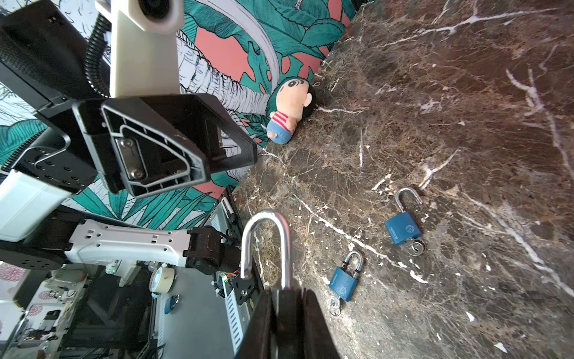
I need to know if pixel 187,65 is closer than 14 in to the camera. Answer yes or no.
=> No.
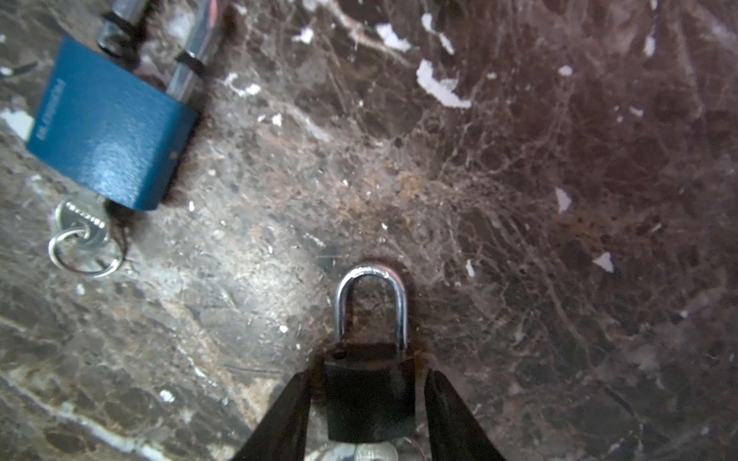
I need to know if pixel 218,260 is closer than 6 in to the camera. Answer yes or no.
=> Yes.
